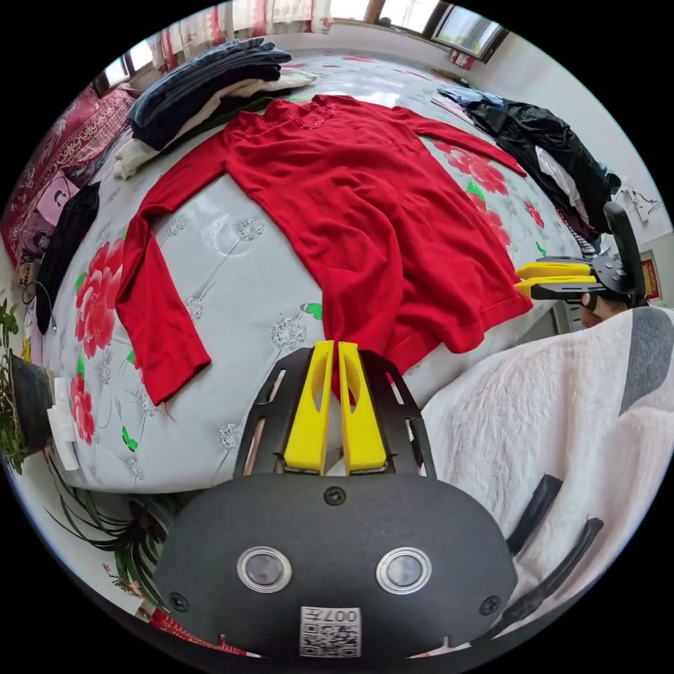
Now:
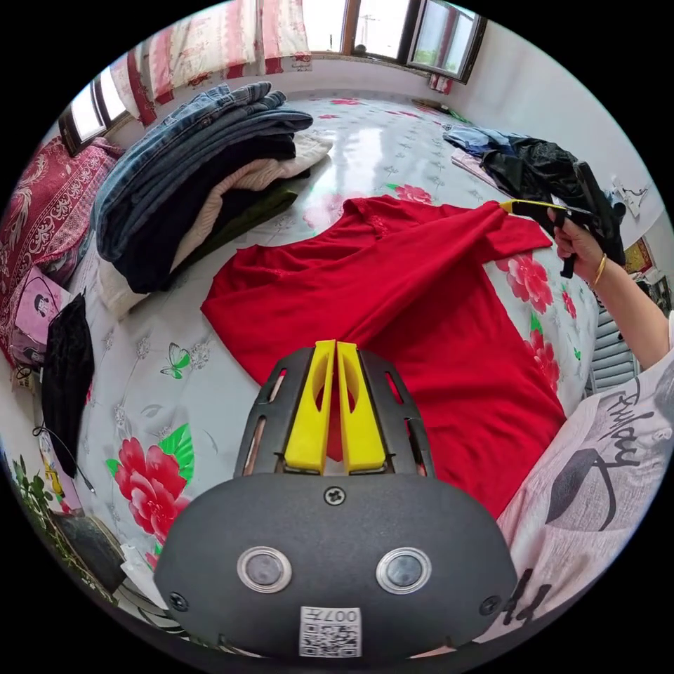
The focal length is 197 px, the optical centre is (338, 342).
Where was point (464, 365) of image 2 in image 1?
[367, 171]
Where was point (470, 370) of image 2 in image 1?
[373, 174]
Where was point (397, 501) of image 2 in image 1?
on the gripper
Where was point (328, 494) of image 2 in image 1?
on the gripper
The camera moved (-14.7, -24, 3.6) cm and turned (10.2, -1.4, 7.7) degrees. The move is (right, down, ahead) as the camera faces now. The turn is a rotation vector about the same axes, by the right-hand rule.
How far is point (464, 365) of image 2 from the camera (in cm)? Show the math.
Match in image 1: (367, 171)
Lens distortion: too large to triangulate
Depth ≈ 22.7 cm
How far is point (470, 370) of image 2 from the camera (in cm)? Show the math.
Match in image 1: (373, 174)
Lens distortion: too large to triangulate
Depth ≈ 22.5 cm
